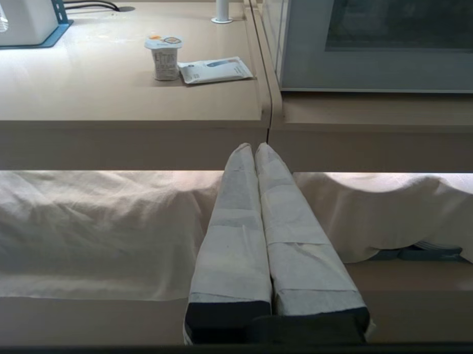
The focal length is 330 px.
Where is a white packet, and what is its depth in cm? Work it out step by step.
Pixel: (223, 69)
Edges: (181, 73), (246, 67)
Size in the image = sqrt((246 - 181)**2 + (73 - 67)**2) = 65 px
Actual size ~ 12.0 cm
Distance from the camera = focal length * actual size / size in the image = 330 * 12.0 / 65 = 60.9 cm
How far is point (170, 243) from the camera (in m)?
0.80
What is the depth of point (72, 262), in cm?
83.1
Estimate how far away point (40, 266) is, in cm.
83.8
